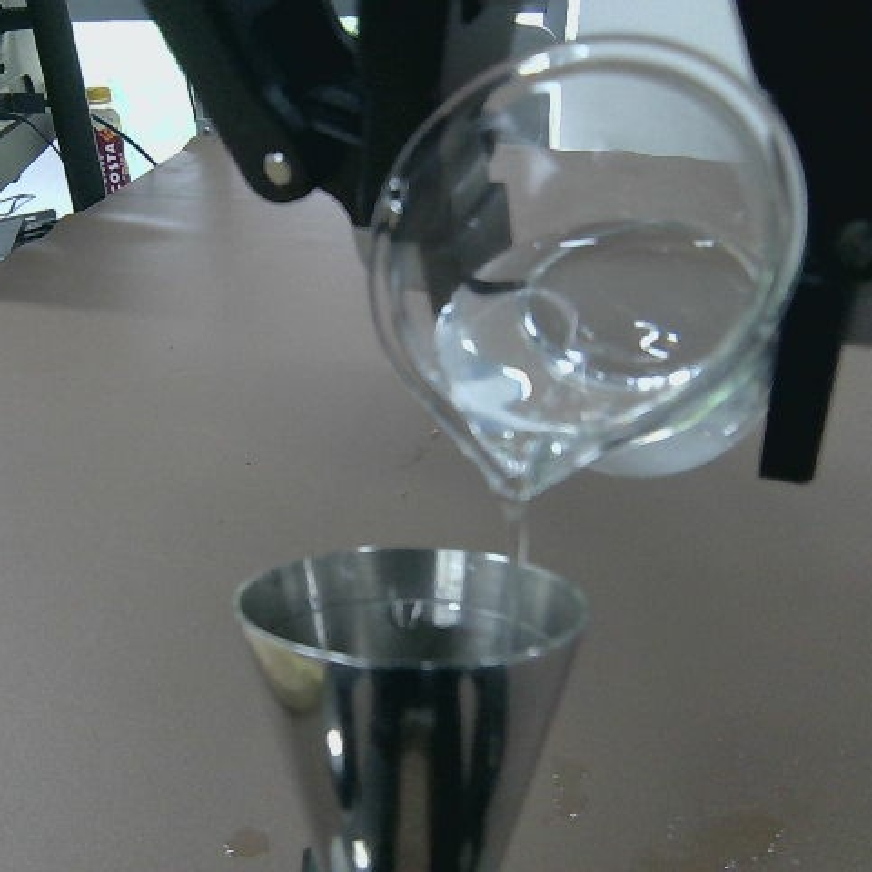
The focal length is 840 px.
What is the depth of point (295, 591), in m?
0.130
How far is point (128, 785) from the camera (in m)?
0.315
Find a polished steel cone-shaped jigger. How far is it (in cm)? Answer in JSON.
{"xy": [395, 622], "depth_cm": 13.4}
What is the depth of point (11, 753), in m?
0.329
